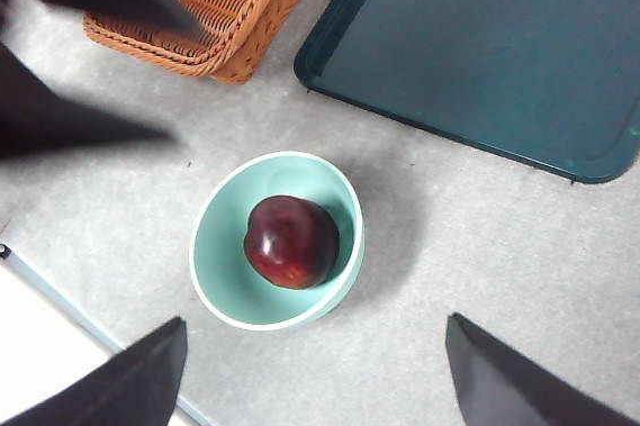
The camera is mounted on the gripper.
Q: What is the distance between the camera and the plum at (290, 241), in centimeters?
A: 31.4cm
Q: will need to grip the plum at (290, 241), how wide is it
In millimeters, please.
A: 63mm
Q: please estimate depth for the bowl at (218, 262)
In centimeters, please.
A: 35.2cm
